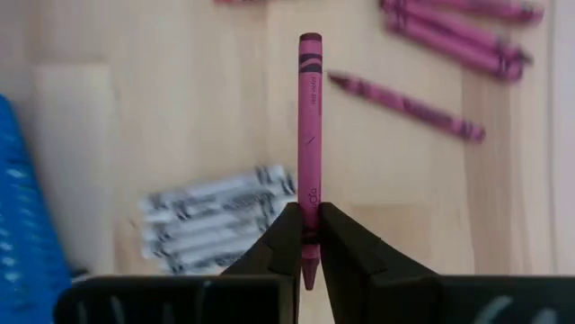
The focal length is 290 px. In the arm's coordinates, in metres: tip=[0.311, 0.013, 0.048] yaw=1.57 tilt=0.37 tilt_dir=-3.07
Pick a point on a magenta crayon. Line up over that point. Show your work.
Magenta crayon: at (356, 85)
Going straight down, the gripper lands at: (307, 197)
Error right in the picture ≈ 0.025 m
Error up in the picture ≈ 0.061 m
Picture right, in the arm's axes = (cos(yaw), sin(yaw)) = (cos(1.57), sin(1.57)) = (0.001, 1.000)
Picture up, in the arm's axes = (-sin(yaw), cos(yaw)) = (-1.000, 0.001)
Move = error right · picture right + error up · picture up = 0.025 · (0.001, 1.000) + 0.061 · (-1.000, 0.001) = (-0.061, 0.025) m
New position = tip + move = (0.311, 0.013) + (-0.061, 0.025) = (0.250, 0.038) m
Distance to move = √((-0.061)² + 0.025²) = 0.066 m
Lined up before the move (within 0.02 m)? 0.066 ≥ 0.02, so no
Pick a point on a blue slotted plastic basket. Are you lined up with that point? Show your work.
Blue slotted plastic basket: at (34, 274)
Going straight down, the gripper lands at: (307, 197)
Error right in the picture ≈ -0.136 m
Error up in the picture ≈ -0.037 m
Picture right, in the arm's axes = (cos(yaw), sin(yaw)) = (cos(1.57), sin(1.57)) = (0.001, 1.000)
Picture up, in the arm's axes = (-sin(yaw), cos(yaw)) = (-1.000, 0.001)
Move = error right · picture right + error up · picture up = -0.136 · (0.001, 1.000) + (-0.037) · (-1.000, 0.001) = (0.037, -0.136) m
New position = tip + move = (0.311, 0.013) + (0.037, -0.136) = (0.348, -0.123) m
Distance to move = √(0.037² + (-0.136)²) = 0.141 m
Lined up (within 0.02 m)? 0.141 ≥ 0.02, so no
